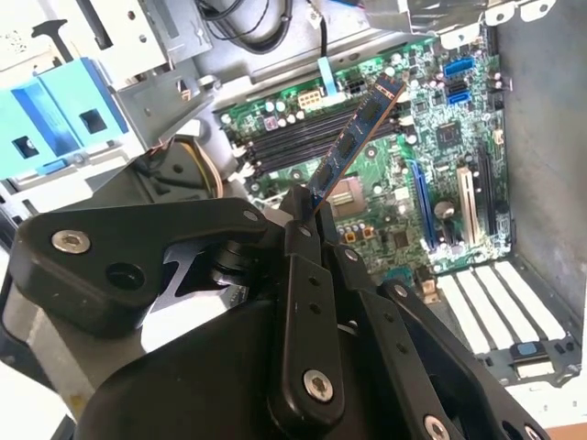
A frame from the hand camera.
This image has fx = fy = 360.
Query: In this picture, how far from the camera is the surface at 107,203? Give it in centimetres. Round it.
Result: About 31 cm.
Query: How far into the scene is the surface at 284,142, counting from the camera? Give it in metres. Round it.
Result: About 0.34 m.
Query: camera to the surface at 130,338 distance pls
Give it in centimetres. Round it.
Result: About 7 cm.
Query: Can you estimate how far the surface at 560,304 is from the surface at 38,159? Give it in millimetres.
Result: About 416 mm.
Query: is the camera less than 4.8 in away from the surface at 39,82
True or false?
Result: False.
